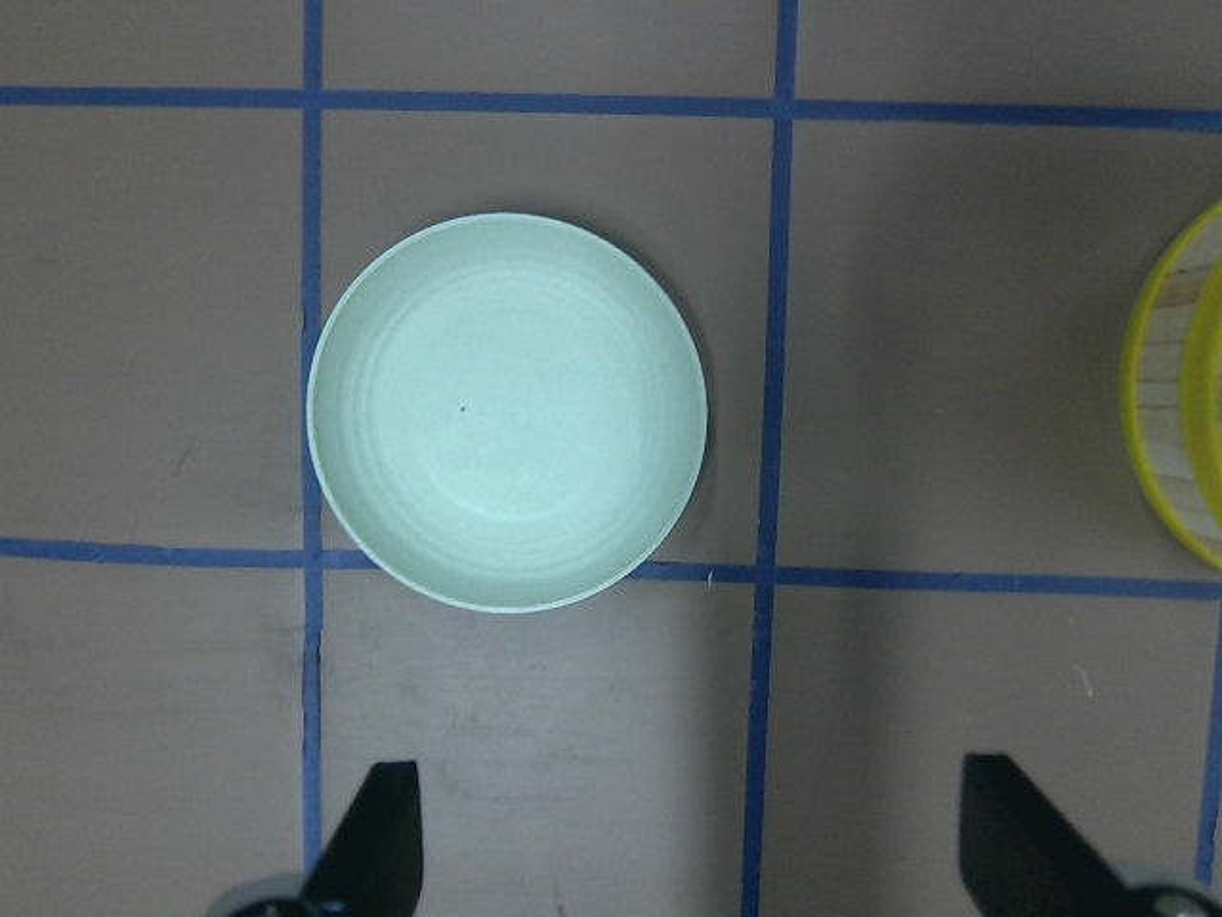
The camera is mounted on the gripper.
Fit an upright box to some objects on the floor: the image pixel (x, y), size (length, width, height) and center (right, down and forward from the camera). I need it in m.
- pale green plate: [506, 411], [0.194, 0.194, 0.022], [-0.052, -0.021, 0.454] m

